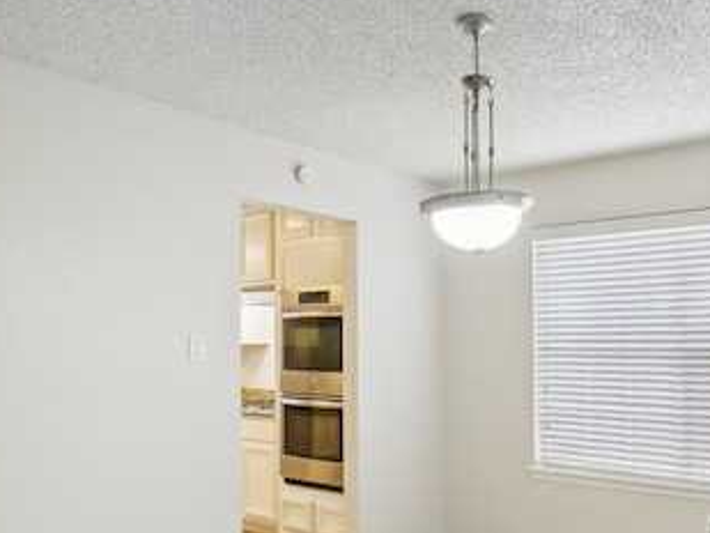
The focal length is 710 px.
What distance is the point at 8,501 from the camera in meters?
3.00

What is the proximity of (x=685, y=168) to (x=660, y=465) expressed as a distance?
1.71 m

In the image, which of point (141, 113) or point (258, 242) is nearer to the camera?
point (141, 113)

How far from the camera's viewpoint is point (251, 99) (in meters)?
3.54

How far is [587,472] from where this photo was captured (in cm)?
409

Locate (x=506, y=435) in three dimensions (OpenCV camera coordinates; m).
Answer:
(1.01, 1.12, 4.54)

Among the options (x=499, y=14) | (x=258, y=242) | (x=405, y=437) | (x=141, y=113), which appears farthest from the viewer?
(x=258, y=242)

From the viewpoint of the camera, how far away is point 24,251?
3169 millimetres

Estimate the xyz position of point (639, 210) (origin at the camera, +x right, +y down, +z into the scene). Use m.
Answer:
(1.68, -0.34, 4.01)

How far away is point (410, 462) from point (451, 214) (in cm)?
260

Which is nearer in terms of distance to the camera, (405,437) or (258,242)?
(405,437)

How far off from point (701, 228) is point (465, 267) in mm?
1646

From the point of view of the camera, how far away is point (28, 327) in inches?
124

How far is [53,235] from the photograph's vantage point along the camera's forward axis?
3255 mm

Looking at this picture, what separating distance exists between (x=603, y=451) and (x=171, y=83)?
3.02 meters

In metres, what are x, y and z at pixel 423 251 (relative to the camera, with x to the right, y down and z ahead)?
(0.49, -0.09, 4.92)

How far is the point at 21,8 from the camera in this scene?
2.76m

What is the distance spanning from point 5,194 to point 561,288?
2.93 metres

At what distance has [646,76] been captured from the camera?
2.94 m

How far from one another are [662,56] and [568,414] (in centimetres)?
232

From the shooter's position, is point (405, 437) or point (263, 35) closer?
point (263, 35)

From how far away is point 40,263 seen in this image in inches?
126

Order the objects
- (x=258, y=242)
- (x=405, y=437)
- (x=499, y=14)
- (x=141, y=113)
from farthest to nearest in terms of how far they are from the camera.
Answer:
1. (x=258, y=242)
2. (x=405, y=437)
3. (x=141, y=113)
4. (x=499, y=14)
